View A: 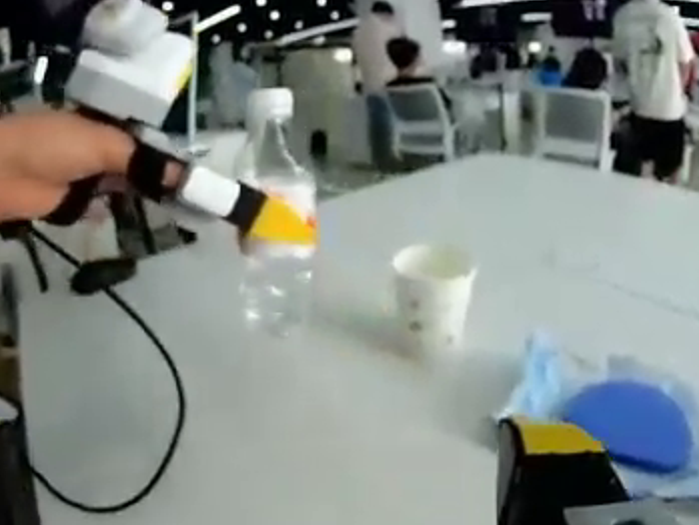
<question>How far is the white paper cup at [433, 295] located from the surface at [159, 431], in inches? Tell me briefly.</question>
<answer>~9.2 inches</answer>
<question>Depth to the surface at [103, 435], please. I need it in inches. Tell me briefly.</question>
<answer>Depth: 10.6 inches.</answer>
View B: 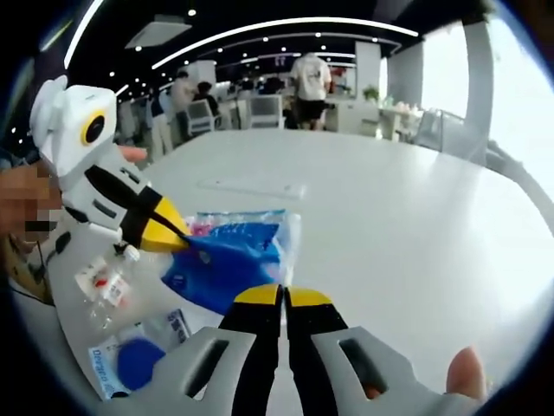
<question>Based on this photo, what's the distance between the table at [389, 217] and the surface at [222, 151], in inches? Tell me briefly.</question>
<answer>It comes to 26.0 inches.</answer>
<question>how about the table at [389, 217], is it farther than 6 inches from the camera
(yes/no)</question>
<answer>yes</answer>
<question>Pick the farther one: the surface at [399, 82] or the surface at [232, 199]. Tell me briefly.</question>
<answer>That's the surface at [399, 82].</answer>
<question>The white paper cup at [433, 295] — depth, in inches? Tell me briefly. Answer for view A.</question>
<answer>Maybe 12.7 inches.</answer>
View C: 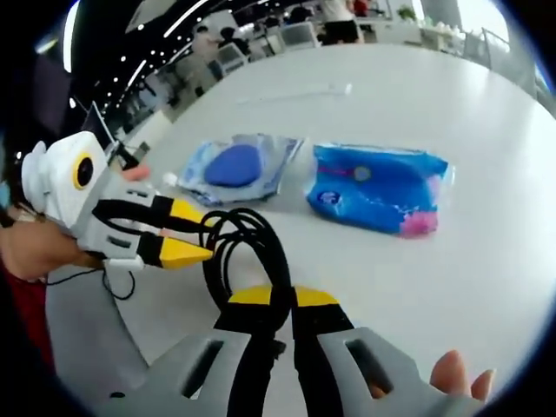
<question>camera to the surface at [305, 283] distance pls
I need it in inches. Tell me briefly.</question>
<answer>The camera is 5.9 inches from the surface at [305, 283].</answer>
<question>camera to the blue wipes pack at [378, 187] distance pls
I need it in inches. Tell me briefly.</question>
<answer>Close to 6.2 inches.</answer>
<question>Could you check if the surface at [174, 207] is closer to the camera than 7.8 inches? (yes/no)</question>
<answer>yes</answer>
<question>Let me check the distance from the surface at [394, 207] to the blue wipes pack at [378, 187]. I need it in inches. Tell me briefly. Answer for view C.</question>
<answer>approx 1.0 inches</answer>
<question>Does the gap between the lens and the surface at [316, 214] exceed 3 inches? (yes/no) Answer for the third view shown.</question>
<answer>yes</answer>
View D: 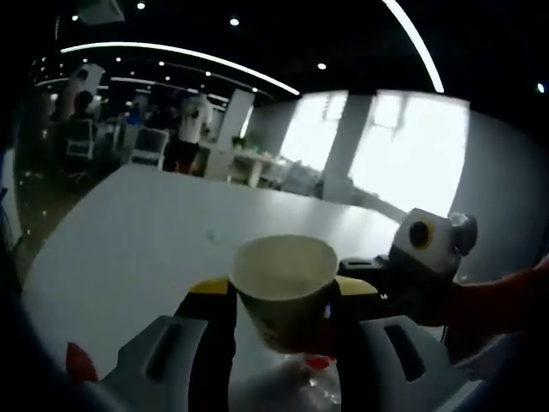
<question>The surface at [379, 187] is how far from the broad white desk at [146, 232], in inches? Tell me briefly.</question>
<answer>It comes to 107.5 inches.</answer>
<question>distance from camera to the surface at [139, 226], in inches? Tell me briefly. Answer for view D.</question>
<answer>Roughly 14.0 inches.</answer>
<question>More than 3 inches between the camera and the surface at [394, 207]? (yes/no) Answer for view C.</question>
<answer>yes</answer>
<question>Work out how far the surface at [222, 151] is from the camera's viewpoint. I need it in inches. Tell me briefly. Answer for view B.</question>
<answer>Around 28.4 inches.</answer>
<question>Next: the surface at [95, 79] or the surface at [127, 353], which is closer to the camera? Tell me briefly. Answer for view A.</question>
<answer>The surface at [95, 79] is nearer.</answer>
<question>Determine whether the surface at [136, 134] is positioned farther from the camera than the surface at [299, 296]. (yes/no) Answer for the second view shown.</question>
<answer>yes</answer>
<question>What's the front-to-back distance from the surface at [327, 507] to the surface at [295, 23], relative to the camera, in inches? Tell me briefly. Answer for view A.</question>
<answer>About 177.9 inches.</answer>
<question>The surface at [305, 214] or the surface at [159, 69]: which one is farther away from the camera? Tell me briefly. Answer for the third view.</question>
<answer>The surface at [159, 69].</answer>
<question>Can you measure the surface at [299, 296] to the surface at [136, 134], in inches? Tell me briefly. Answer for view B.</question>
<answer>Close to 220.3 inches.</answer>
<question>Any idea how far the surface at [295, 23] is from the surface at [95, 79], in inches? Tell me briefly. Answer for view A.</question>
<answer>It's about 213.6 inches.</answer>
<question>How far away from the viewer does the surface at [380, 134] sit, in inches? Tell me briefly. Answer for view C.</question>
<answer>I'd say 8.3 inches.</answer>
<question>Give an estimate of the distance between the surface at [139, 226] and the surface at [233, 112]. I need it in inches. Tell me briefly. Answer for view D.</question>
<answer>Best guess: 221.6 inches.</answer>
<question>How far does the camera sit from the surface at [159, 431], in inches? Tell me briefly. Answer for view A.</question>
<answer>The surface at [159, 431] sits about 11.1 inches away.</answer>
